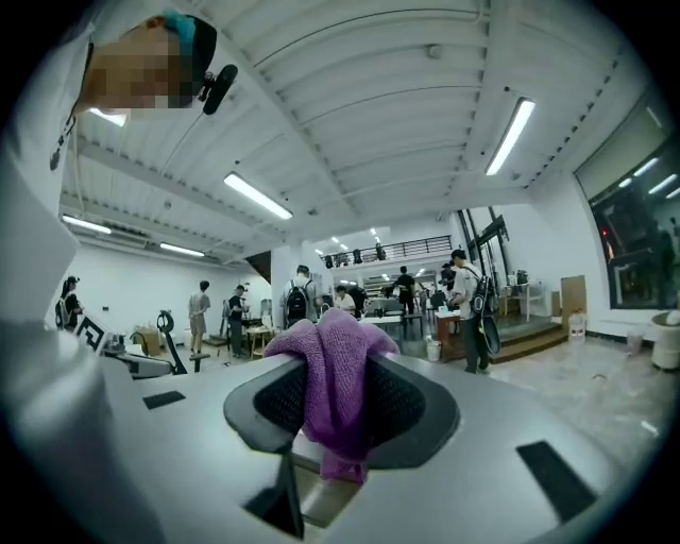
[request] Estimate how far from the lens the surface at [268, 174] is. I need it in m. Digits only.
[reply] 1.89
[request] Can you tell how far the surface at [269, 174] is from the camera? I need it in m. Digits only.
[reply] 1.90
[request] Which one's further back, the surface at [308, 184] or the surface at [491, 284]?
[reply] surface at [308, 184]
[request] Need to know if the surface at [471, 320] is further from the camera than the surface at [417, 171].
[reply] No
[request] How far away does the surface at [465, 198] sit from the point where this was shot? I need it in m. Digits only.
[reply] 2.45
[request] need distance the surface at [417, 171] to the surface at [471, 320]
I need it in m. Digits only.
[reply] 2.14
